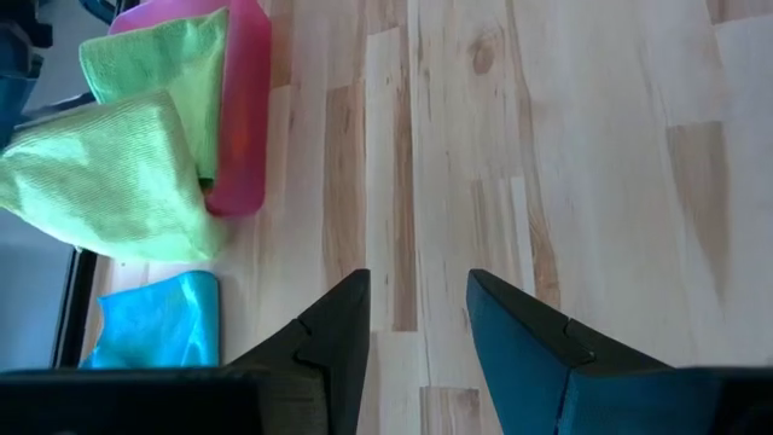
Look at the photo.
If you compare the cloth at (162,330) and the towel at (100,181), the one nearest the gripper jaws is the towel.
